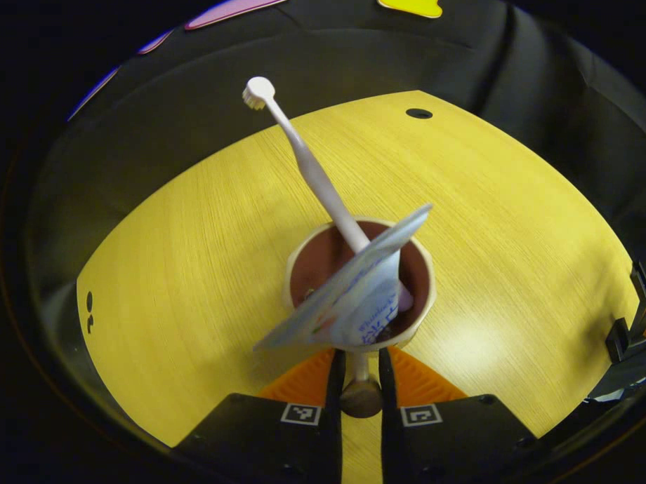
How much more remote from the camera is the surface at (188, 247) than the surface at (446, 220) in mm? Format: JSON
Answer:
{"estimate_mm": 48}
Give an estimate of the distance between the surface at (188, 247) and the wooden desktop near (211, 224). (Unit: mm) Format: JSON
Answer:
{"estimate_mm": 51}
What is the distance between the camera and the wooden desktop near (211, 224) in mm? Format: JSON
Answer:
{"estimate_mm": 289}
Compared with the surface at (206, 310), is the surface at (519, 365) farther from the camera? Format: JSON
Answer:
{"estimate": false}
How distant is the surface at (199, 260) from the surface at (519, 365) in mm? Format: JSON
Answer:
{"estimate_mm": 397}
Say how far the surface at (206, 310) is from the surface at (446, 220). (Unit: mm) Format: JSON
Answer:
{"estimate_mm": 303}
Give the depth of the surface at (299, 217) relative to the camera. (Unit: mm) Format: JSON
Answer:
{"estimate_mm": 266}
